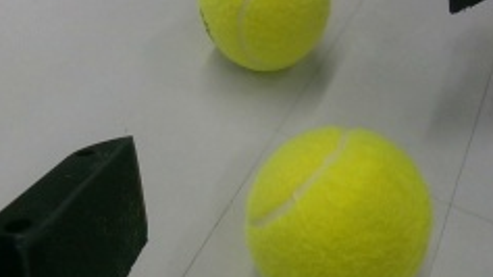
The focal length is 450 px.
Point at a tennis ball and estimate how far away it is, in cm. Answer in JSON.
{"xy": [338, 209], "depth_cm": 13.5}
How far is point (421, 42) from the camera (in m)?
0.284
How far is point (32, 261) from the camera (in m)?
0.066
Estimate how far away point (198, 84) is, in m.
0.242
